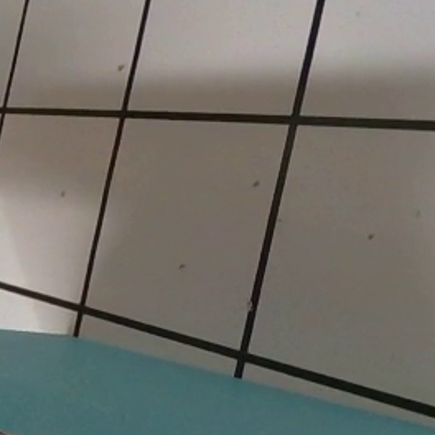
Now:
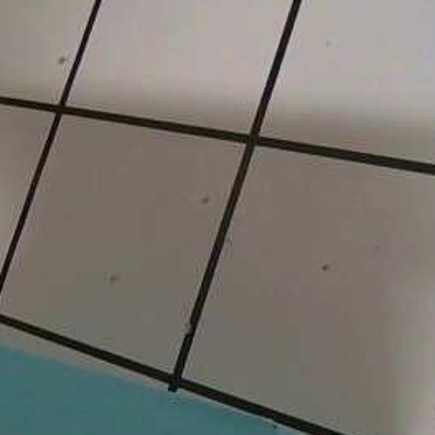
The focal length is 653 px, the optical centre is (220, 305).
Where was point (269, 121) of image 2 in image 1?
[309, 97]
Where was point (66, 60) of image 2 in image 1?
[124, 66]
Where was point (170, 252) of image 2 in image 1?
[229, 236]
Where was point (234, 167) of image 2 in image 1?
[280, 149]
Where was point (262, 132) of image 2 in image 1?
[303, 110]
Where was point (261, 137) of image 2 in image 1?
[302, 116]
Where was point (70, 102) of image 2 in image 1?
[130, 106]
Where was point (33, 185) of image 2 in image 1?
[107, 187]
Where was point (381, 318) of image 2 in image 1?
[427, 281]
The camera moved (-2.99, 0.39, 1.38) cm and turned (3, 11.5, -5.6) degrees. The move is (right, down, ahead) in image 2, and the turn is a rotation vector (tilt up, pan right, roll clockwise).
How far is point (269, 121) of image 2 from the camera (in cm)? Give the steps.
In image 1: (309, 97)
Lens distortion: small
Corrected for the turn = (309, 97) rotated by (-3, -11.5, 5.6) degrees = (195, 139)
Parallax in x = 195 - 269 = -74 px
Pixels from centre = 195 - 220 = -25 px
Depth = (focal length * move right - pixels from centre * move ahead) / parallax = (653 * (-2.99) - (-25) * 1.38) / (-74) = (-1952.47 - (-34.5)) / (-74) = -1917.97 / (-74) = 25.9 cm
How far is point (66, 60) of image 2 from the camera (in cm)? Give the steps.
In image 1: (124, 66)
Lens distortion: small
Corrected for the turn = (124, 66) rotated by (-3, -11.5, 5.6) degrees = (11, 79)
Parallax in x = 11 - 66 = -55 px
Pixels from centre = 11 - 220 = -209 px
Depth = (focal length * move right - pixels from centre * move ahead) / parallax = (653 * (-2.99) - (-209) * 1.38) / (-55) = (-1952.47 - (-288.42)) / (-55) = -1664.05 / (-55) = 30.3 cm
